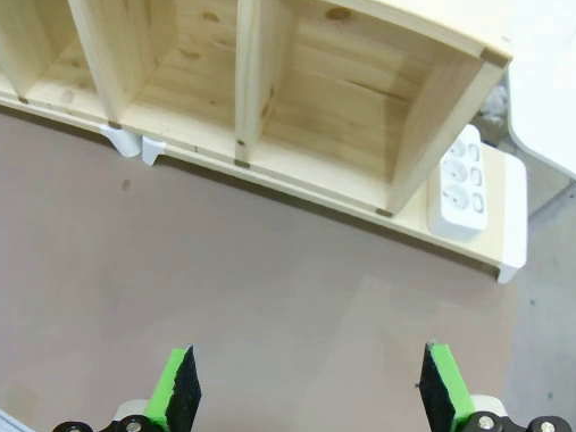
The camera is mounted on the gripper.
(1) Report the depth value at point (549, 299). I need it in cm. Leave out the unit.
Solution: 155.1
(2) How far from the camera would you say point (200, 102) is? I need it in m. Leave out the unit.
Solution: 0.543
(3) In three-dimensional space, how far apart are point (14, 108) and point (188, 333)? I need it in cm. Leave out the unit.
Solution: 50.3
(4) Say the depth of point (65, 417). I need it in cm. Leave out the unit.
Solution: 40.7
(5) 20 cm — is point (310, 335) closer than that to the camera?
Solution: No
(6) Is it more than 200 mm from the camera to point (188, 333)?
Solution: Yes
